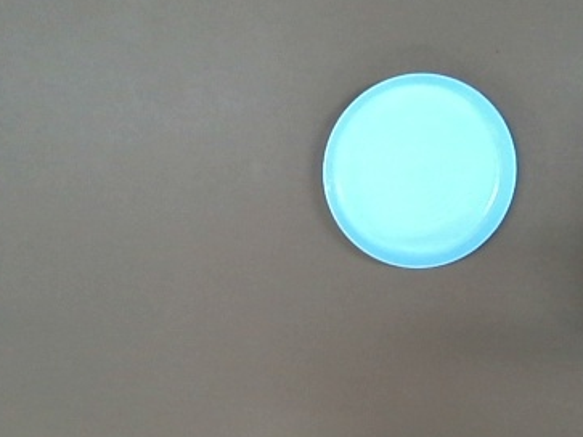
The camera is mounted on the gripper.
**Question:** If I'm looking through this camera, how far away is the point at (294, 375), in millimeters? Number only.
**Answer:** 653

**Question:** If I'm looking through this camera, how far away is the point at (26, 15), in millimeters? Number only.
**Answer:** 648

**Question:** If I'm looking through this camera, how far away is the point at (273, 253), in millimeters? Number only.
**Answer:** 643

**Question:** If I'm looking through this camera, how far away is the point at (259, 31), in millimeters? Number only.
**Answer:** 624

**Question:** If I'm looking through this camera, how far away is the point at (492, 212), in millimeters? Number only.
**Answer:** 600

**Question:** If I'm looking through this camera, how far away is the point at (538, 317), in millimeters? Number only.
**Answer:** 618

